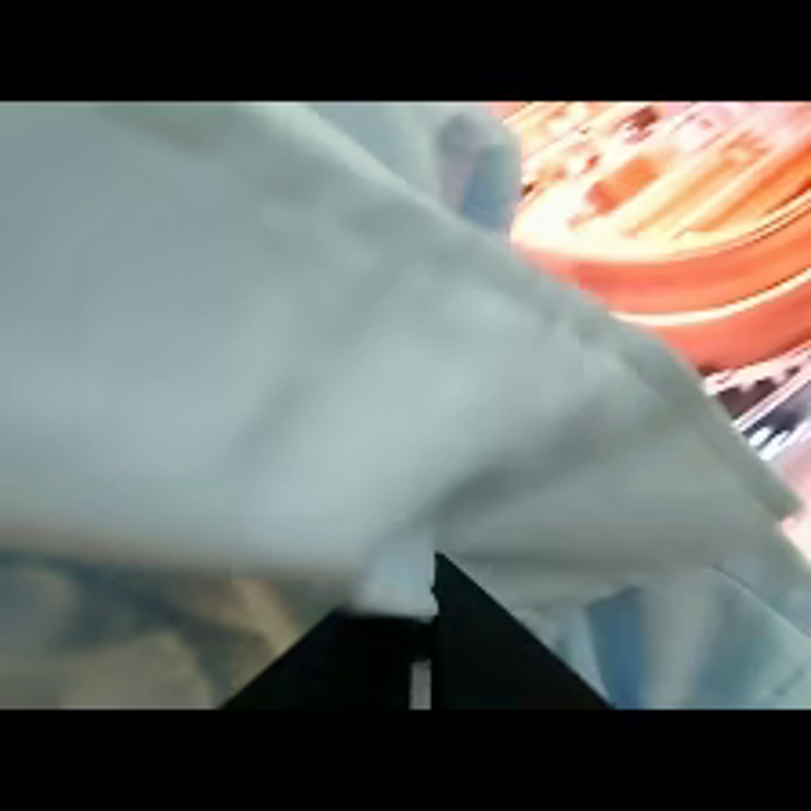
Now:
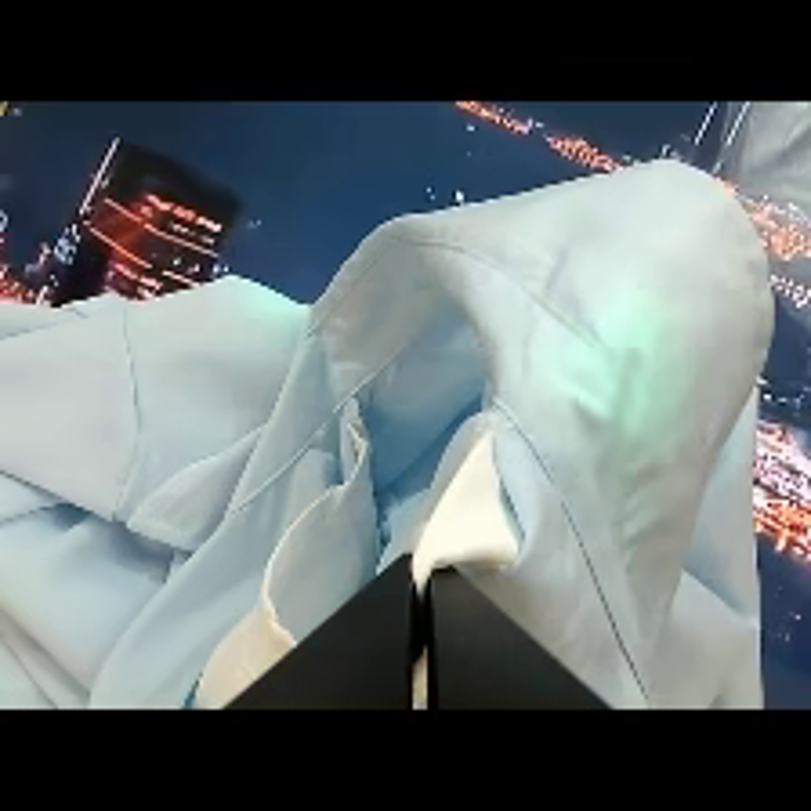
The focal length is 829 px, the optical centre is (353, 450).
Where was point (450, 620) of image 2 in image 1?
on the gripper
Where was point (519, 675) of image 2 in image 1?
on the gripper
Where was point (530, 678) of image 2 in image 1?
on the gripper
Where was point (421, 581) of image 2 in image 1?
moved
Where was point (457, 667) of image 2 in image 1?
on the gripper
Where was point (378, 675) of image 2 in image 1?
on the gripper
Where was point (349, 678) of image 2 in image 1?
on the gripper
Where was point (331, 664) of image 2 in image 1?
on the gripper
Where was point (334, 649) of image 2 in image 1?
on the gripper
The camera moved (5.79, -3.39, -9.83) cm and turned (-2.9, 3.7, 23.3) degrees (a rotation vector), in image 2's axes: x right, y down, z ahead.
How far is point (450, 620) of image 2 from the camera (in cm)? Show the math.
Same point in image 1: it moves with the camera, so can't triangulate
Estimated depth ~ 13.0 cm
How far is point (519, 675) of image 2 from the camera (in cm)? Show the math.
Same point in image 1: it moves with the camera, so can't triangulate
Estimated depth ~ 11.1 cm
